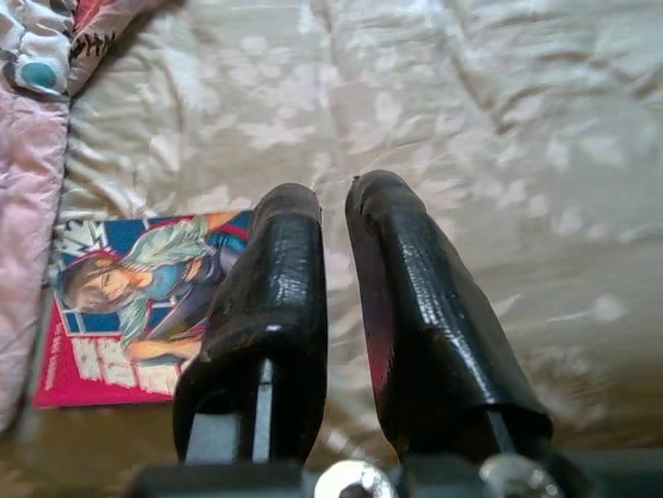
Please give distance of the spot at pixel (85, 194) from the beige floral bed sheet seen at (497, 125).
approx. 14.8 in

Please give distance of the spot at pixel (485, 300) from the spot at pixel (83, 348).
approx. 12.4 in

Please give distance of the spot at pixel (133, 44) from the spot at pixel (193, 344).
approx. 13.2 in

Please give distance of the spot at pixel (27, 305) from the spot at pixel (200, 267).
approx. 5.1 in

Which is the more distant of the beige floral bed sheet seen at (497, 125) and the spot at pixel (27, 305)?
the beige floral bed sheet seen at (497, 125)

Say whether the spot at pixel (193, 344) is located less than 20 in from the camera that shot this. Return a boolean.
true

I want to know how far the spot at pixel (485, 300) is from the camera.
approx. 3.1 in

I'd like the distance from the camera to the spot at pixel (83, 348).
approx. 12.0 in

